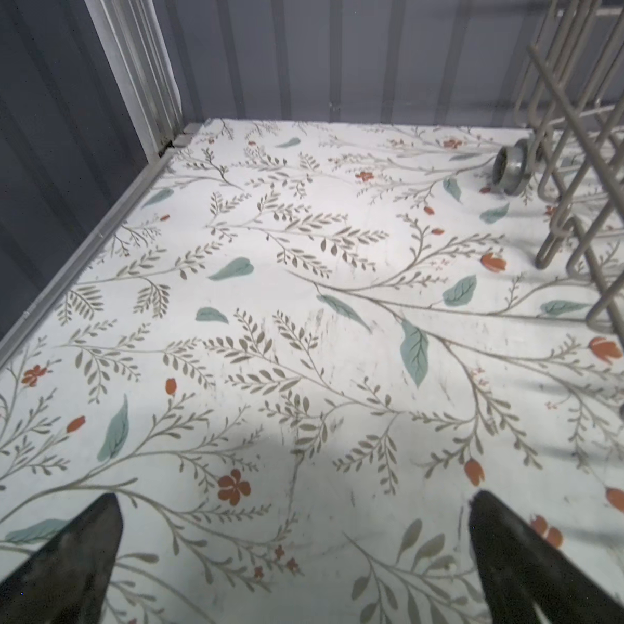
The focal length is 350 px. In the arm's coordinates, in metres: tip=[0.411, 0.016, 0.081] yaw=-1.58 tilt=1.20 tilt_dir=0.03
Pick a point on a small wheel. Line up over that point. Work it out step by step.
Small wheel: pixel (510, 173)
Where the gripper would land: (306, 560)
Error right in the image: about 0.151 m
Error up in the image: about 0.202 m
Image right, in the arm's axes = (cos(yaw), sin(yaw)) = (cos(-1.58), sin(-1.58)) = (-0.009, -1.000)
Image up, in the arm's axes = (-sin(yaw), cos(yaw)) = (1.000, -0.009)
Move = error right * image right + error up * image up = 0.151 * (-0.009, -1.000) + 0.202 * (1.000, -0.009) = (0.201, -0.153) m
Target = tip + move = (0.411, 0.016) + (0.201, -0.153) = (0.612, -0.137) m
Distance to move = sqrt(0.201^2 + (-0.153)^2) = 0.253 m
Already lined up (within 0.02 m)? 0.253 >= 0.02, so no
